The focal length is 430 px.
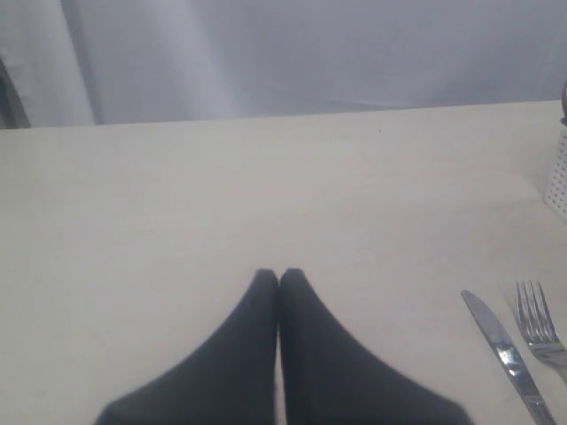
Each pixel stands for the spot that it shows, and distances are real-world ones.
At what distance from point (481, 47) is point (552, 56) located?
0.14 meters

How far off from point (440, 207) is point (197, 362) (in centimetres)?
43.6

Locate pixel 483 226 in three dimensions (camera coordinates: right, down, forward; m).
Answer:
(0.202, 0.033, 0.440)

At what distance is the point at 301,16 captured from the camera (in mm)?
734

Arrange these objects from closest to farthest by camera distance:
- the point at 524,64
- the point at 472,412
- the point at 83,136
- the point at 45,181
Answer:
1. the point at 472,412
2. the point at 45,181
3. the point at 83,136
4. the point at 524,64

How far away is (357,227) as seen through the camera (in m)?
0.44

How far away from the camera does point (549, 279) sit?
1.243ft

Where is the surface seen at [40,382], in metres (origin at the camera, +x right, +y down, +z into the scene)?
(-0.163, 0.128, 0.298)

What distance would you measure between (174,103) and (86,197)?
13.42 inches

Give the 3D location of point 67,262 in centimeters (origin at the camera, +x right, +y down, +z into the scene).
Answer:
(-19.2, 6.2, 39.5)

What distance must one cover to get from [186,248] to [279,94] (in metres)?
0.47

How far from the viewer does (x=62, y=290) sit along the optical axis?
0.37m

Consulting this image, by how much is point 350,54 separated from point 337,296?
0.54 meters

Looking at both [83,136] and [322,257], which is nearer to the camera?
[322,257]

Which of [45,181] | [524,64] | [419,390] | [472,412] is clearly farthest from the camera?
[524,64]

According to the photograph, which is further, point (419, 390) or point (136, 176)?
point (136, 176)

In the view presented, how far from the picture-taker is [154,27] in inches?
27.54

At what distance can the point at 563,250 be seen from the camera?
40.9 cm

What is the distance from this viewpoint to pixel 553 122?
2.108 ft

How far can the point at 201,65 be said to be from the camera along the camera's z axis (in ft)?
2.46

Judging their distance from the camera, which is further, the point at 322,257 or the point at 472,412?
the point at 322,257

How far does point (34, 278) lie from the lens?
0.38 metres
